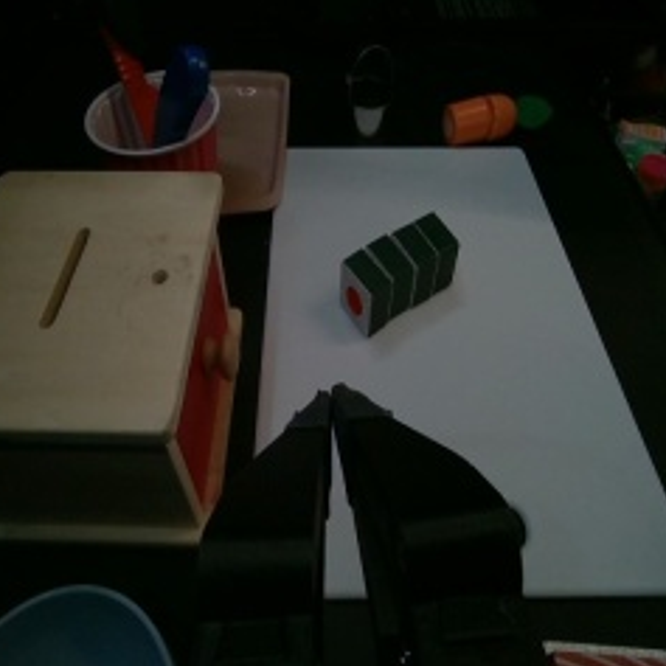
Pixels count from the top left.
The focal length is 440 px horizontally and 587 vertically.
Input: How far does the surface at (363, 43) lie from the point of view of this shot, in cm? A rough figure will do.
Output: That's 63cm.
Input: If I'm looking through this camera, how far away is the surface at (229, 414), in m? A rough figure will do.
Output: Around 0.30m.
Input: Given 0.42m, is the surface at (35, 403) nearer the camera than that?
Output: Yes.
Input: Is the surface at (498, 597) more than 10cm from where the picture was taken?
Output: No.
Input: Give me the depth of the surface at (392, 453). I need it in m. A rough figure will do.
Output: 0.09m.
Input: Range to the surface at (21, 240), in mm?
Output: 245mm, roughly.
